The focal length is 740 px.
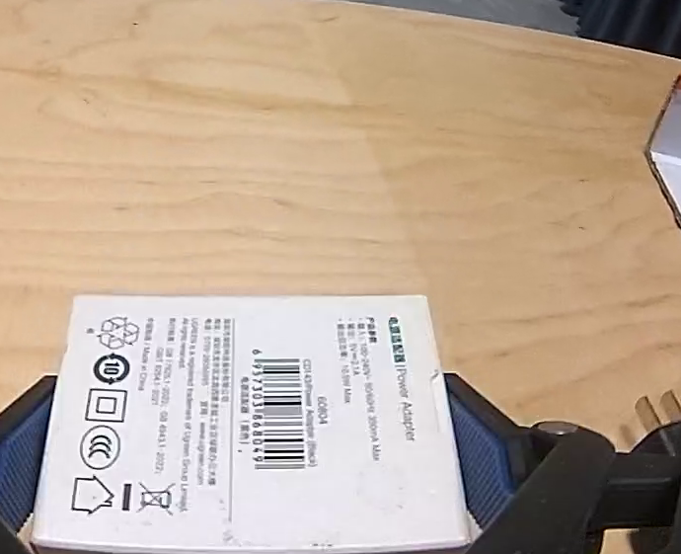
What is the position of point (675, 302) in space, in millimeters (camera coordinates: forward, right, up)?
(293, 143, -13)

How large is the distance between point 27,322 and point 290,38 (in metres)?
0.230

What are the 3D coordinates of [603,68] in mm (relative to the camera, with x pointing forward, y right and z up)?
(450, 175, 133)

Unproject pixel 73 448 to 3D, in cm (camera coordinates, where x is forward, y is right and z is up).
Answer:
(11.9, -4.5, -3.0)

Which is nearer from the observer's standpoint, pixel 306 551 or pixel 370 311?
pixel 306 551

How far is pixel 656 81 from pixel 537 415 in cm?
32.6

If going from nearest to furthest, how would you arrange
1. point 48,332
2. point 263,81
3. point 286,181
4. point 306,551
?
point 306,551, point 48,332, point 286,181, point 263,81

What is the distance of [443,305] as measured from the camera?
0.853 ft

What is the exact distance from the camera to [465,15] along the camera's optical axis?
1.453 meters

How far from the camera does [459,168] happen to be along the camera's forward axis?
32.5 centimetres

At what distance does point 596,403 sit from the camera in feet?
0.798

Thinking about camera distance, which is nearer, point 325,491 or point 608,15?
point 325,491

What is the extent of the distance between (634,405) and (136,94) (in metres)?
0.240

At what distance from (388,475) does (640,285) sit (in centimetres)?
21.2

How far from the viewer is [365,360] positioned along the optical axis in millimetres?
140

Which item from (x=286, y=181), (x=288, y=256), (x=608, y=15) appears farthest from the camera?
(x=608, y=15)

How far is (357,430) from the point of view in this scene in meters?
0.129

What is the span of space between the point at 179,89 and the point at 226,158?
0.054m

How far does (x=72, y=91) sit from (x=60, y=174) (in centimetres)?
5.9

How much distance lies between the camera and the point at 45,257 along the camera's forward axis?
0.231 m

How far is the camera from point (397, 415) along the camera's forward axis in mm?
132

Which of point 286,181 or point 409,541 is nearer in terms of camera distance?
point 409,541

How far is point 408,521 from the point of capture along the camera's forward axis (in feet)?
0.382
